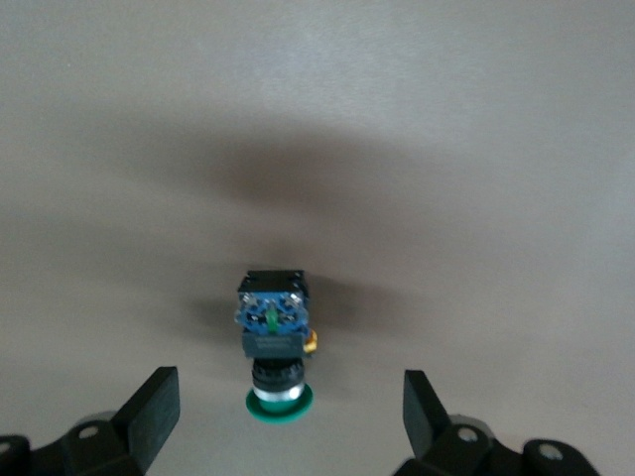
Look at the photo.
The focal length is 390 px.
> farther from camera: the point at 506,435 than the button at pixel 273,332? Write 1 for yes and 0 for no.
1
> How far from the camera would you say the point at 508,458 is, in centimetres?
10.1 centimetres
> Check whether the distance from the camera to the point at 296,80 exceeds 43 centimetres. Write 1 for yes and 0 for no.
0
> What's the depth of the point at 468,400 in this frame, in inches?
9.6 inches
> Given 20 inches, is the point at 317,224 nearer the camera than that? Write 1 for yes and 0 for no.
1
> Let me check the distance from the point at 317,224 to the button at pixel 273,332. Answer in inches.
2.4 inches
